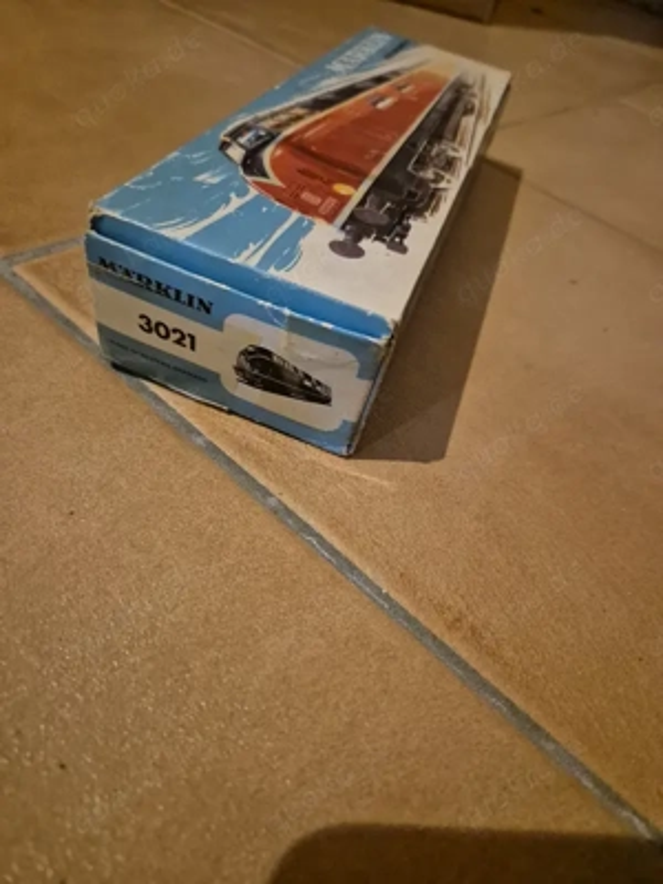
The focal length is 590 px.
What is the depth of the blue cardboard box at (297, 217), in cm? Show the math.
Opposite edges: (378, 29), (217, 407)
Physical size ≈ 16.5 cm
Apparent size = sqrt((378 - 217)^2 + (407 - 29)^2) = 411 px
Depth = focal length * physical size / apparent size = 590 * 16.5 / 411 = 23.7 cm
